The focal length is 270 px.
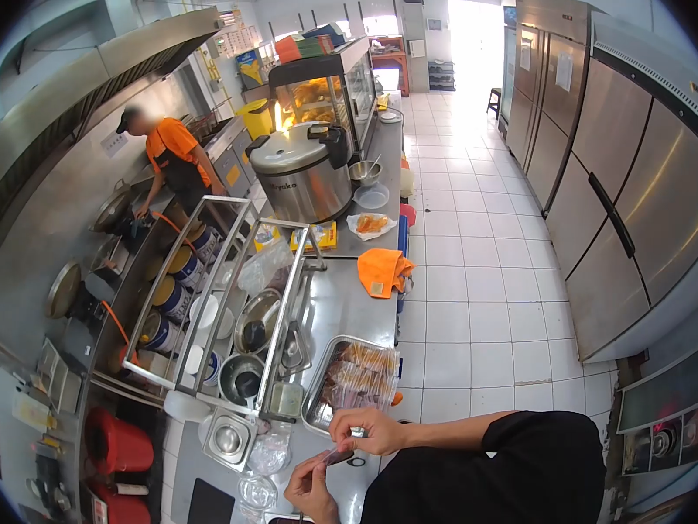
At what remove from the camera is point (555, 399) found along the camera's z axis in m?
1.169

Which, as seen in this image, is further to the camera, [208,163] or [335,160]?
[208,163]

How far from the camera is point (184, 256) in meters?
1.959

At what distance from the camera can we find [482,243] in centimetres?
203.0

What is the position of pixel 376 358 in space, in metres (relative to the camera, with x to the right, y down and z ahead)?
(0.079, 0.271, 0.719)

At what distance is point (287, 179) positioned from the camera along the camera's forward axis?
100.9 cm

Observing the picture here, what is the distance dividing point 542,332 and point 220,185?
96.21 inches

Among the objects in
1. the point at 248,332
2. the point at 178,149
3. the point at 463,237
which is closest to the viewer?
the point at 248,332

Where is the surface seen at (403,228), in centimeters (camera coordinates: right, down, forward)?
(32.3, -20.0, 156.0)

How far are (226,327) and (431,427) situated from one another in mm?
801

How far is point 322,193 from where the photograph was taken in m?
1.085

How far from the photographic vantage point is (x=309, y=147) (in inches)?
40.65

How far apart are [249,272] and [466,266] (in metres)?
1.607

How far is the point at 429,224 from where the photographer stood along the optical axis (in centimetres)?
220.6

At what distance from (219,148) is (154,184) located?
96.4cm

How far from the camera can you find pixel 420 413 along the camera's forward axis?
1354 mm

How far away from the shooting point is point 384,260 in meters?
0.934

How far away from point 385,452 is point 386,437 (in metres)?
0.027

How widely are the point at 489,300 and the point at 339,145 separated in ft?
4.750

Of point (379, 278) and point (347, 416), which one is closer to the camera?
point (347, 416)

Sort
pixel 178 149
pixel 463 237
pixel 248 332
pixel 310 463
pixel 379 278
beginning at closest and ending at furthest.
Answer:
pixel 310 463 < pixel 248 332 < pixel 379 278 < pixel 178 149 < pixel 463 237

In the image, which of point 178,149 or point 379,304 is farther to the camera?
point 178,149

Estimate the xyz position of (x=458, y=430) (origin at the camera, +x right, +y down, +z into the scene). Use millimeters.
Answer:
(188, 287, 363)
